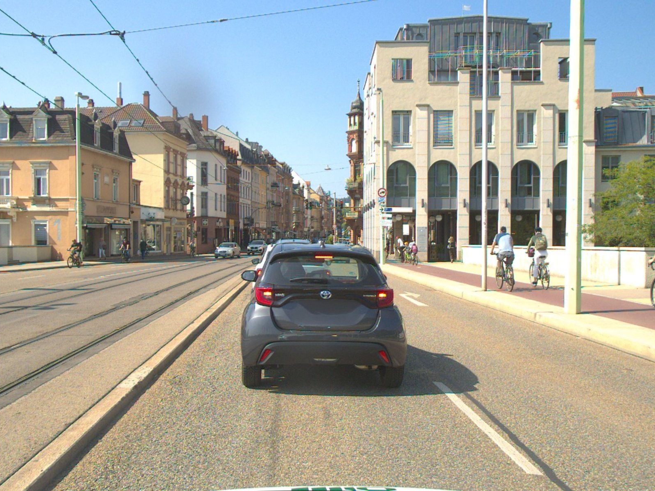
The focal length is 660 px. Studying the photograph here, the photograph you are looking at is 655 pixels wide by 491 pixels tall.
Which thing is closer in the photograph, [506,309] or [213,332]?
[213,332]

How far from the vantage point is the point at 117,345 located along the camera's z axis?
9.06 meters

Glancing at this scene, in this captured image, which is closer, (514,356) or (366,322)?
(366,322)

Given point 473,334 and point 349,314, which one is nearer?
point 349,314

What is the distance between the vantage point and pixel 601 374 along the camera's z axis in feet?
26.7

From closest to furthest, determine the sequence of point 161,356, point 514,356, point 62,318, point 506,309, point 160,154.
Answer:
point 161,356
point 514,356
point 62,318
point 506,309
point 160,154

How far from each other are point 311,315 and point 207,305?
8341mm

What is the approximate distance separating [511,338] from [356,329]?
17.4ft

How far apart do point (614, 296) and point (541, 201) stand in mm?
31013

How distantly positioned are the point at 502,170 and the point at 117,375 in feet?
138

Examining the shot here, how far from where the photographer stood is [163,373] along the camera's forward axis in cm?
749

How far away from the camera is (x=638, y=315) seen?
12.5 m

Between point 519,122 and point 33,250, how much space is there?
3462cm

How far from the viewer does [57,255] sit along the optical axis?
155ft

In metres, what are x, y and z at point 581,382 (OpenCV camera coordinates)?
(2.88, 1.48, 7.58)

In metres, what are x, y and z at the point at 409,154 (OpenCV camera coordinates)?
(5.71, -6.02, 45.91)

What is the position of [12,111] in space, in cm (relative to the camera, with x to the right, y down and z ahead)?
(-2398, -968, 4958)

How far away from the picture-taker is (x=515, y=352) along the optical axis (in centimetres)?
963

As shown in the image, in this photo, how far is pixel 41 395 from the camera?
620 cm

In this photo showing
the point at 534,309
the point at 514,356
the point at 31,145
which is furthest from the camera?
the point at 31,145

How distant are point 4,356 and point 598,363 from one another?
7.80 m

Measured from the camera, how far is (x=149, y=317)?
12.6 m

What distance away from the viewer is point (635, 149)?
4668cm
